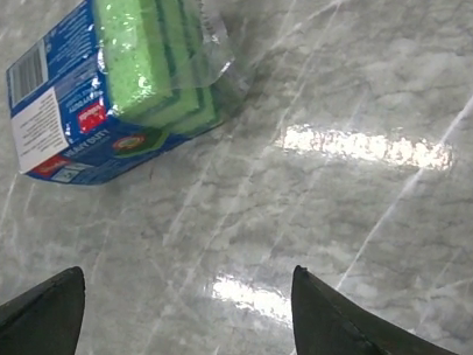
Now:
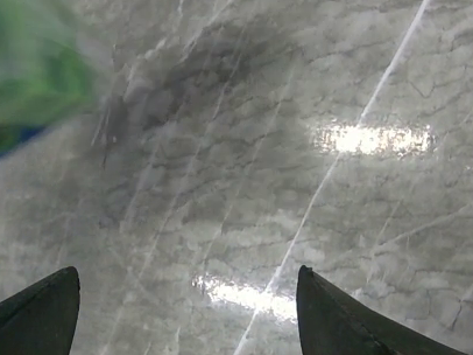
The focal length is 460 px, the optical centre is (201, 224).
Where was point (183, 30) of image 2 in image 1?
[245, 51]
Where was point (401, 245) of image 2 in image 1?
[460, 291]
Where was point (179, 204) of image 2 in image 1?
[228, 224]
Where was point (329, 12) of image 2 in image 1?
[402, 49]
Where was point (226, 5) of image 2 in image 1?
[292, 30]
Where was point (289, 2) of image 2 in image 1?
[360, 35]
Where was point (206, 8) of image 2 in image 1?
[271, 31]
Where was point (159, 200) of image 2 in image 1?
[206, 217]
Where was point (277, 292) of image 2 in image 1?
hidden
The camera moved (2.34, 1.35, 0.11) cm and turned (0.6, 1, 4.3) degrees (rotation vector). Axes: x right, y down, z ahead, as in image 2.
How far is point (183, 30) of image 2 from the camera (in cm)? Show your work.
In image 1: (245, 51)
Lens distortion: small
Corrected for the turn = (245, 51) rotated by (-0.6, -1, -4.3) degrees = (224, 54)
Shift in x = 224 - 183 = 41 px
Pixels from centre = 224 - 201 = 23 px
Depth = (focal length · move right - pixels from centre · move ahead) / shift = (460 · 2.34 - 23 · 0.11) / 41 = (1076.4 - 2.53) / 41 = 1073.87 / 41 = 26.2 cm
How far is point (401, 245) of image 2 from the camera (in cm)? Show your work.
In image 1: (460, 291)
Lens distortion: small
Corrected for the turn = (460, 291) rotated by (-0.6, -1, -4.3) degrees = (454, 276)
Shift in x = 454 - 401 = 53 px
Pixels from centre = 454 - 201 = 253 px
Depth = (focal length · move right - pixels from centre · move ahead) / shift = (460 · 2.34 - 253 · 0.11) / 53 = (1076.4 - 27.83) / 53 = 1048.57 / 53 = 19.8 cm
